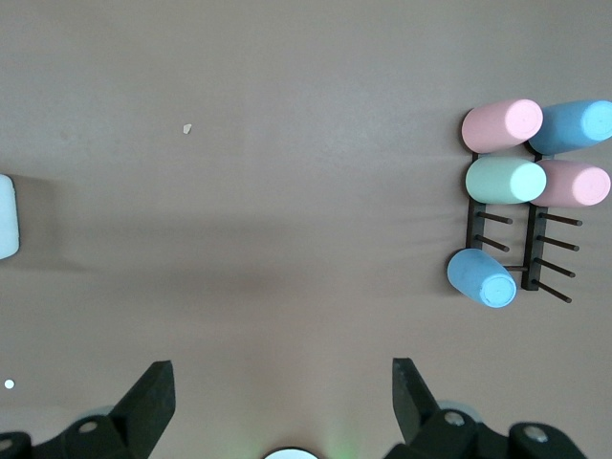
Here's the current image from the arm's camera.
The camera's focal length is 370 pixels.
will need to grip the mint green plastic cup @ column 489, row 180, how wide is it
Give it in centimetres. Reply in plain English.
To grasp the mint green plastic cup @ column 489, row 180, the gripper must open about 6.9 centimetres.
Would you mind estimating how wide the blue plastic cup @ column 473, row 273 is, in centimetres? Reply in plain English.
From the image, the width of the blue plastic cup @ column 473, row 273 is estimated at 7.0 centimetres.
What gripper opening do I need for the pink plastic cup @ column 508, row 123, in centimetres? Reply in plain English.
The width of the pink plastic cup @ column 508, row 123 is 6.6 centimetres.
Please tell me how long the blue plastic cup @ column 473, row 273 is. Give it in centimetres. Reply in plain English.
The estimate for the length of the blue plastic cup @ column 473, row 273 is 11.9 centimetres.
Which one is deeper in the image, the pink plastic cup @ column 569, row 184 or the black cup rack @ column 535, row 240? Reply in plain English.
Between the black cup rack @ column 535, row 240 and the pink plastic cup @ column 569, row 184, the one lying at greater depth is the black cup rack.
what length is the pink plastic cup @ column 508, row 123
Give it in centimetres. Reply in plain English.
The longest side of the pink plastic cup @ column 508, row 123 is approximately 12.2 centimetres.
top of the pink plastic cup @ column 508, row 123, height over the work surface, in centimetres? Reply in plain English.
The top of the pink plastic cup @ column 508, row 123 is 12.2 centimetres above the work surface.
